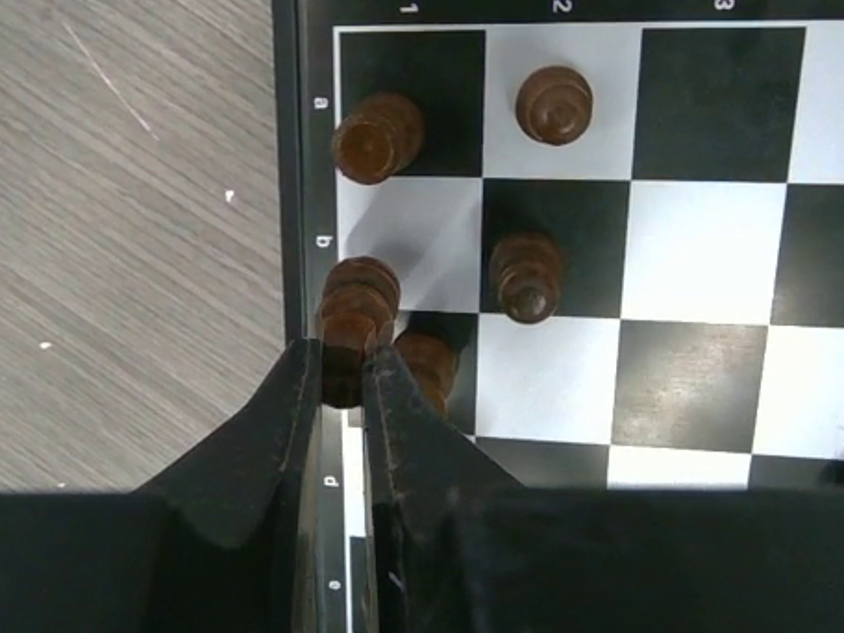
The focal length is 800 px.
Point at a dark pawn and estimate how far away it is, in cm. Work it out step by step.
Location: (378, 137)
Endpoints: (352, 112), (406, 166)
Span in pixels = sqrt((406 - 352)**2 + (166 - 112)**2) = 76 px
Real span ~ 1.4 cm
Depth = focal length * real span / span in pixels = 800 * 1.4 / 76 = 14.7 cm
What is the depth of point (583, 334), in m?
0.182
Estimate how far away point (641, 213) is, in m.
0.173
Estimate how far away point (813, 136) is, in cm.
16.3
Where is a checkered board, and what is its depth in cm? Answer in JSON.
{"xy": [841, 206], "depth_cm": 16.5}
